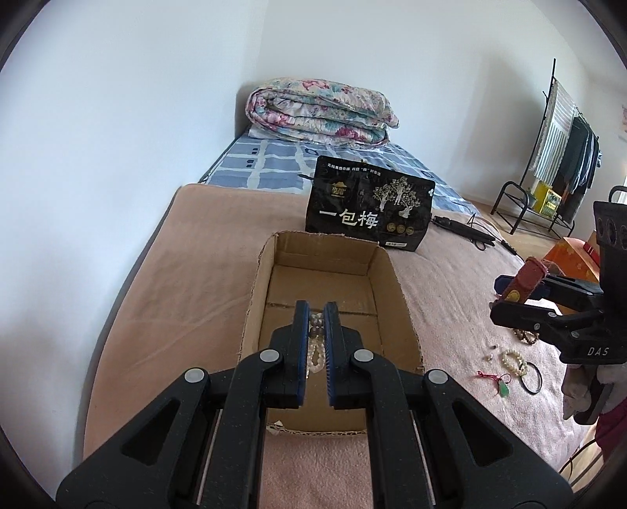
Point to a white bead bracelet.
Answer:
(513, 360)

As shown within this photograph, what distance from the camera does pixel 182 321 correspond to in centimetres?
26.3

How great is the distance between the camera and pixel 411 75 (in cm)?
126.2

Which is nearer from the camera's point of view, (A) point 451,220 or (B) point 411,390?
(B) point 411,390

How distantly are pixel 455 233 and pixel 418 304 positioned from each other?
1.098 feet

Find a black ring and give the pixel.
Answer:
(533,377)

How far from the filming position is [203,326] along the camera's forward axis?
26.4 cm

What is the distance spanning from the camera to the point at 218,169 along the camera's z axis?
0.691m

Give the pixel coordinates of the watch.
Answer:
(523, 278)

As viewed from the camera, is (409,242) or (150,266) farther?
(409,242)

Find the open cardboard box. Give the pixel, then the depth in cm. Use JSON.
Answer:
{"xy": [403, 309], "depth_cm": 26.8}

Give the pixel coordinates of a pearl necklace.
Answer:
[314, 352]

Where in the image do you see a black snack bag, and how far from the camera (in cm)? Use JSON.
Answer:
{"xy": [370, 211], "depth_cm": 43.2}

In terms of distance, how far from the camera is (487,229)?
0.643 metres

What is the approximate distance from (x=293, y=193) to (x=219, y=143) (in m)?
0.413

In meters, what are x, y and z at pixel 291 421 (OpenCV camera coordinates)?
(-0.022, 0.172, 0.193)

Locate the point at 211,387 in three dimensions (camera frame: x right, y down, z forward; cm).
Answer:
(-3.5, 4.8, 6.6)

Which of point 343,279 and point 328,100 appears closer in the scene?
point 343,279

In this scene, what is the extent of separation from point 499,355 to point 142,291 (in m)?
0.561

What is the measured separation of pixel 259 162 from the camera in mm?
785

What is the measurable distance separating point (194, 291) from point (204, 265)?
55mm

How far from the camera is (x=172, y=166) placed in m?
0.437

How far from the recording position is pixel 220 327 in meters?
0.269
